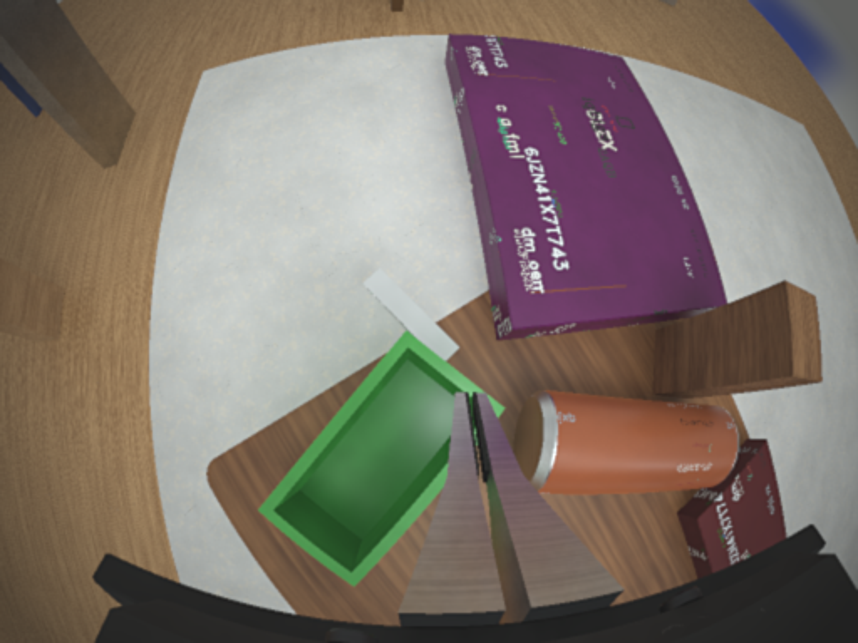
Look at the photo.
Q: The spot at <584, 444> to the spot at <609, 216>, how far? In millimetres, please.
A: 134 mm.
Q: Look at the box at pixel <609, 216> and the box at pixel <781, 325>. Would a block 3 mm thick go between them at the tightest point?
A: Yes.
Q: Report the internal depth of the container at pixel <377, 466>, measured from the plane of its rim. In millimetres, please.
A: 44 mm.
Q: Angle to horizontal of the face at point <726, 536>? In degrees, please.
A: 0 degrees.
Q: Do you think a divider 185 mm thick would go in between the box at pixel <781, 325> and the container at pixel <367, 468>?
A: No.
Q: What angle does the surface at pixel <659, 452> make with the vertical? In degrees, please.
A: 87 degrees.
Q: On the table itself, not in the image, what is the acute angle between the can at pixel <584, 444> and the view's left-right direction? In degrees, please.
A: 8 degrees.
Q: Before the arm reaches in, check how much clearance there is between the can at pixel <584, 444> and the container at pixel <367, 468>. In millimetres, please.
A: 20 mm.
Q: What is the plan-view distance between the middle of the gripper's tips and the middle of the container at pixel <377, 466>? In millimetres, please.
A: 39 mm.
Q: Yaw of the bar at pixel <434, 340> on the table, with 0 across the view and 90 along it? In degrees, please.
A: 45 degrees.
